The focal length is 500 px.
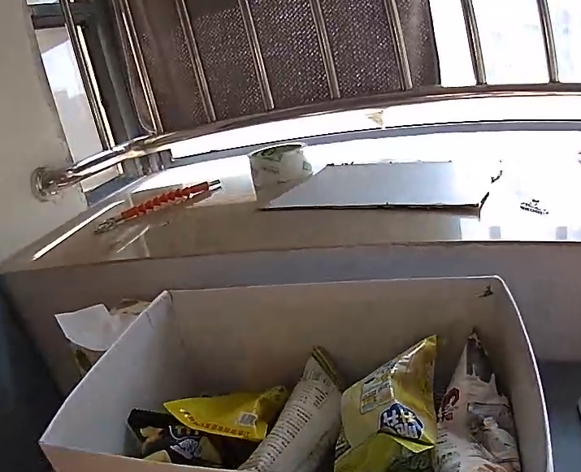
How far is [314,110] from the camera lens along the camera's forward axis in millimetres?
882

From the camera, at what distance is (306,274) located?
486 mm

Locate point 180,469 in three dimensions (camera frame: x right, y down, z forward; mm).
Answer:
(-53, 112, 218)

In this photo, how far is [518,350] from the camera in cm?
28.3

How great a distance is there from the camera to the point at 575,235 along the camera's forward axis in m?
0.398

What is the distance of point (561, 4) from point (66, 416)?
0.862 meters

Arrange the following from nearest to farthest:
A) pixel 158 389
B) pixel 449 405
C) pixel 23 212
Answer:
pixel 449 405, pixel 158 389, pixel 23 212

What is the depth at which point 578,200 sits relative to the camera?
1.567 ft

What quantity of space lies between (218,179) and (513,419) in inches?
26.18

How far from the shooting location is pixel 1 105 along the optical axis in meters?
0.753

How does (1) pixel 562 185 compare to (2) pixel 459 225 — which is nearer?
(2) pixel 459 225

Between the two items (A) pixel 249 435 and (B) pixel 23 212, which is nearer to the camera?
(A) pixel 249 435

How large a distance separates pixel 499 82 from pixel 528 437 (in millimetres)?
673

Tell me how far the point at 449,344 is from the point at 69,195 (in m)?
0.785

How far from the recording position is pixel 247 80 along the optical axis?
91.4 centimetres

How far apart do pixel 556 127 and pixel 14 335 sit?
99.0 centimetres

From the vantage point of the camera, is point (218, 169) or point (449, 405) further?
point (218, 169)

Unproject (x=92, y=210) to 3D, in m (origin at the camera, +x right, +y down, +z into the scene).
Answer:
(-0.377, -0.058, 0.911)

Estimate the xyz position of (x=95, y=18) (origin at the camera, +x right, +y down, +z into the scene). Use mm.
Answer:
(-423, -518, 1010)

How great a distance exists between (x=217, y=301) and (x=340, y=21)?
604 millimetres

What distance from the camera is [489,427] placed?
0.908 ft

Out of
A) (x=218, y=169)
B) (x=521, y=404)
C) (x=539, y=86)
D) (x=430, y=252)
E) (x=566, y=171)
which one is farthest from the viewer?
(x=218, y=169)

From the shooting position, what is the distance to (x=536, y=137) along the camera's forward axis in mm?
791
